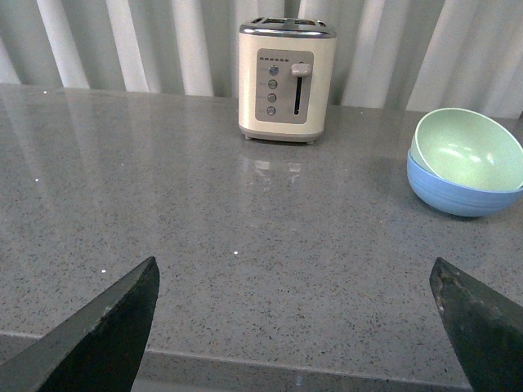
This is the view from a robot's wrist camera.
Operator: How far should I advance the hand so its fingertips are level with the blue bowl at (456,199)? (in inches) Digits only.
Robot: 9.3
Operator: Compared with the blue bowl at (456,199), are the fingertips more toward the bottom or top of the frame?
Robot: bottom
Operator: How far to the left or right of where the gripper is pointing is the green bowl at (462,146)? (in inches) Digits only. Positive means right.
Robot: 10.5
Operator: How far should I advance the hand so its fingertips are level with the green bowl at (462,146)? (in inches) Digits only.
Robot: 13.5
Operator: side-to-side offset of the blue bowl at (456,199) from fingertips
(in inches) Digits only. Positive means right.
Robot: 8.3
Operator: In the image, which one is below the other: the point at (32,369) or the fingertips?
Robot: the point at (32,369)
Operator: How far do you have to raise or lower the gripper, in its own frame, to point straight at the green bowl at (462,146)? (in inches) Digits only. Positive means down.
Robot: 3.4
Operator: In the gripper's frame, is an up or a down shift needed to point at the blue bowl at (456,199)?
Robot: down
